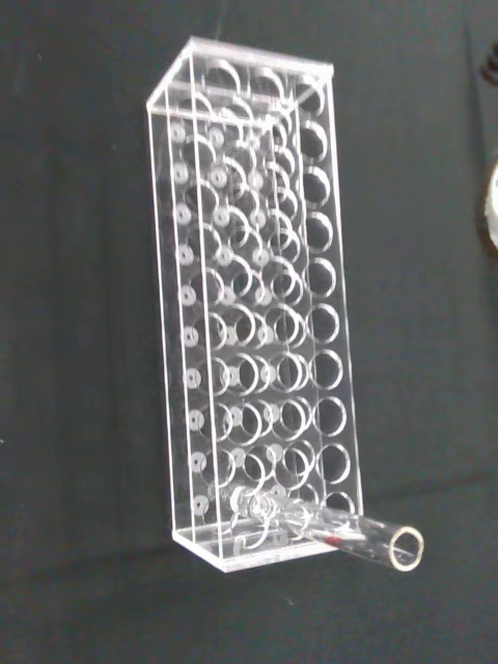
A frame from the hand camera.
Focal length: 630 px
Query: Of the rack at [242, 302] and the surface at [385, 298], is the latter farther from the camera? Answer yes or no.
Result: yes
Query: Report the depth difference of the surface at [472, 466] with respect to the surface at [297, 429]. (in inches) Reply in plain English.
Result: 3.9 in behind.
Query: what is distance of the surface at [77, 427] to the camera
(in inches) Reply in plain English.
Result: I'd estimate 13.4 in.
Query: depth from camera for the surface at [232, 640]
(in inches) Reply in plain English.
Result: 14.5 in, roughly.
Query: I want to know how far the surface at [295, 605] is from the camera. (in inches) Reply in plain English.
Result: 15.3 in, roughly.
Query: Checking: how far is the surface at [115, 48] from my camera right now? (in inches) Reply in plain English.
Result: Looks like 14.5 in.
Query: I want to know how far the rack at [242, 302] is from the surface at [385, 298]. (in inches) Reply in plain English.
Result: Around 4.8 in.
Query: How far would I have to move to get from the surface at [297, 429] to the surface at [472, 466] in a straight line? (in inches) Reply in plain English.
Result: About 6.8 in, straight-line.
